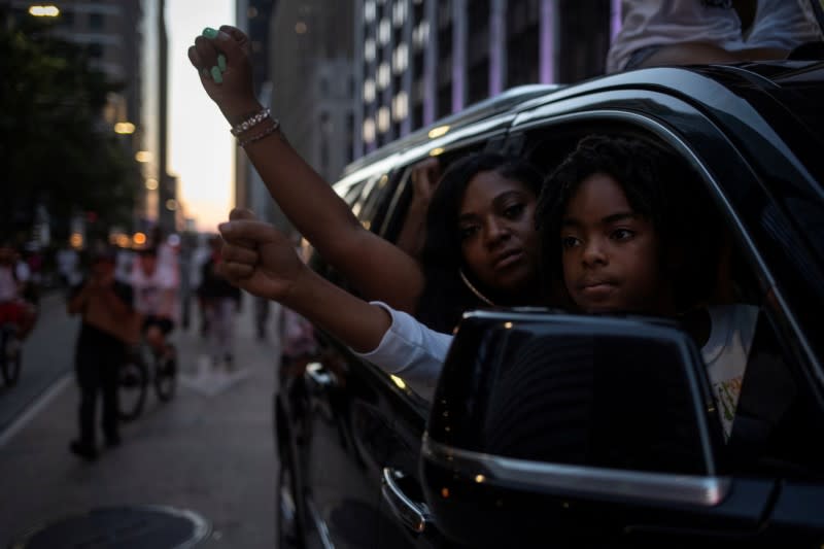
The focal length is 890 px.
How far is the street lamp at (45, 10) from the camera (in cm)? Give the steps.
Edge pixels: (28, 11), (59, 11)
Physical span: about 40.5 cm
Span in pixels = 59 - 28 = 31 px
Distance from the camera = focal length * physical span / span in pixels = 890 * 40.5 / 31 = 1162.7 cm
